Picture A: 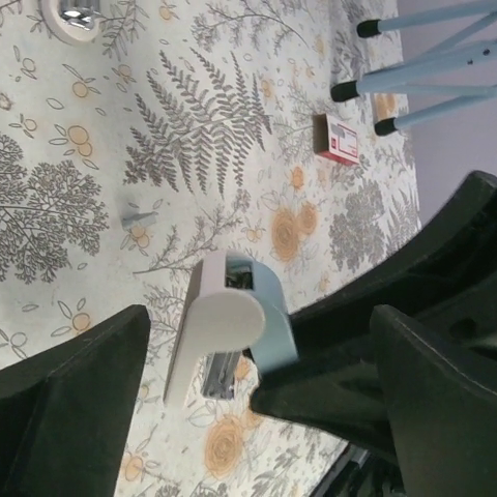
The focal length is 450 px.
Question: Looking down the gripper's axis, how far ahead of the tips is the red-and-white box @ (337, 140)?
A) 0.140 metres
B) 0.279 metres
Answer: B

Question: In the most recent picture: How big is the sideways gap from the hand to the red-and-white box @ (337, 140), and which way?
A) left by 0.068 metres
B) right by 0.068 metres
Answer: B

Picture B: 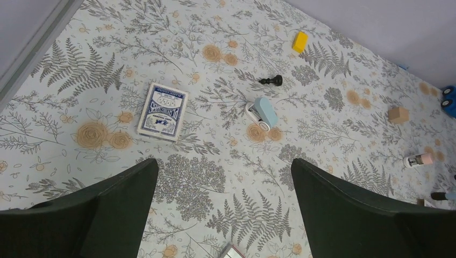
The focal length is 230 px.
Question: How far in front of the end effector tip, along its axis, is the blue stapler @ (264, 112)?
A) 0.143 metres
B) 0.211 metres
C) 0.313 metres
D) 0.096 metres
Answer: B

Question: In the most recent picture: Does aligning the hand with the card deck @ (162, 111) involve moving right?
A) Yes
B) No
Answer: B

